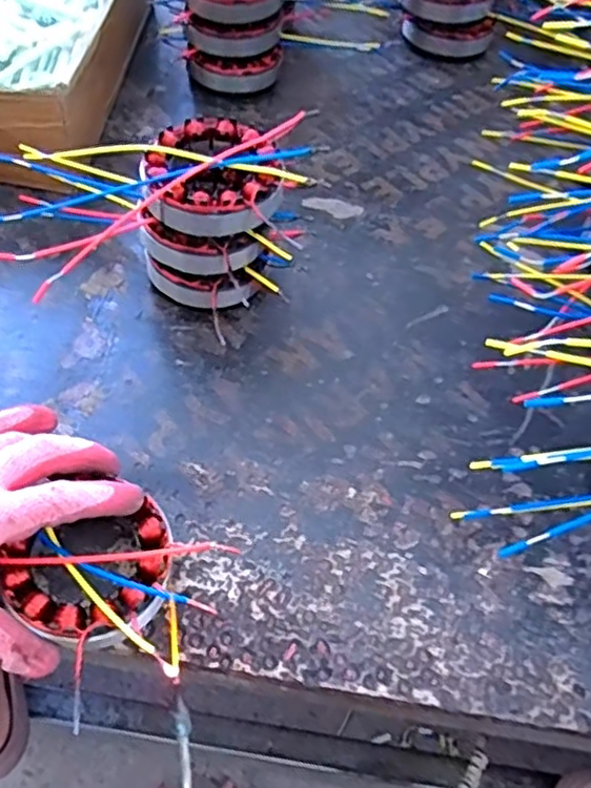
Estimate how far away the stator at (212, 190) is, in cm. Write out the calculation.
Endpoints: (144, 177), (274, 178)
Actual size ~ 8.1 cm
Apparent size = sqrt((274 - 144)**2 + (178 - 177)**2) = 130 px
Focal length ~ 690 px
Depth = focal length * actual size / apparent size = 690 * 8.1 / 130 = 43.0 cm
